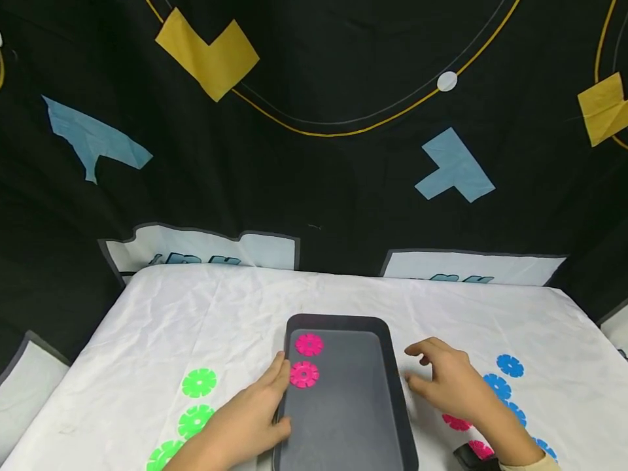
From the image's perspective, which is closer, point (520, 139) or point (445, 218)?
point (520, 139)

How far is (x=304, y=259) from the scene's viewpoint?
703mm

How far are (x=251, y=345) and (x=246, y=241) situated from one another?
231mm

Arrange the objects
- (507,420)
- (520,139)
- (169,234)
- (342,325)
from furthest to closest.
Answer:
(169,234) > (342,325) > (520,139) > (507,420)

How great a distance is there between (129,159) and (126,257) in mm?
242

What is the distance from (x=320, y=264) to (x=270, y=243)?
12.1 cm

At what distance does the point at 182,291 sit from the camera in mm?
651

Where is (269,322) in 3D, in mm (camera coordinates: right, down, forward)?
(-82, 184, 606)

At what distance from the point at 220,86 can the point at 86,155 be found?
0.21 metres

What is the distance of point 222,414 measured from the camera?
1.255 ft

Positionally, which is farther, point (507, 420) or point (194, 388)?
point (194, 388)

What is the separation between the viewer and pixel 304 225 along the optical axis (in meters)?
0.63

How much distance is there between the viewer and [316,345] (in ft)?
1.85

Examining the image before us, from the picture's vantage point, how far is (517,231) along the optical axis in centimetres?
62.2

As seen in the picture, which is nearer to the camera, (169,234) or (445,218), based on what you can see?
(445,218)

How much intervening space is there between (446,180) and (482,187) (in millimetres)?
68

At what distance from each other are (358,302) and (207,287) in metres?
0.32

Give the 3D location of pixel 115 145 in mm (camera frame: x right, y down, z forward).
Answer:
(-293, -149, 493)

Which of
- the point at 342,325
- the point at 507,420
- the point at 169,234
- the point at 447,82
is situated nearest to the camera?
the point at 507,420

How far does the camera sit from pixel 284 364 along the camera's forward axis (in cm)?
48.3

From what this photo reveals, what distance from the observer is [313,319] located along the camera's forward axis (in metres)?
0.61

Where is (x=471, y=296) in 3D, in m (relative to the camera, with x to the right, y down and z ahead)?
(0.363, 0.157, 0.712)

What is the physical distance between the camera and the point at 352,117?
1.484 ft
